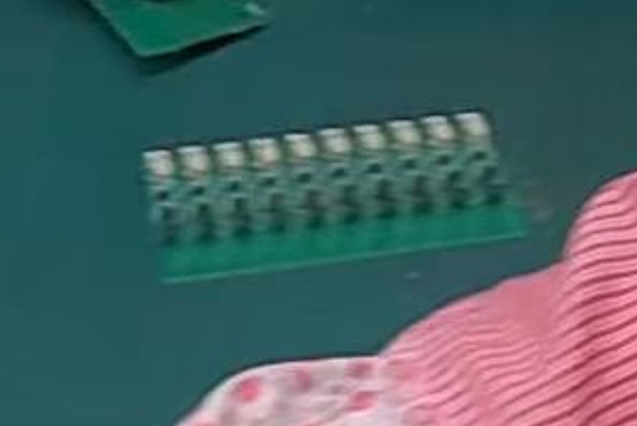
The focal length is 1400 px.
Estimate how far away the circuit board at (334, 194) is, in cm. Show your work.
Opposite edges: (149, 221), (510, 177)
Real size ≈ 13.9 cm
Size in pixels = sqrt((510 - 149)^2 + (221 - 177)^2) = 364 px
Distance from the camera = focal length * real size / size in pixels = 1400 * 13.9 / 364 = 53.5 cm
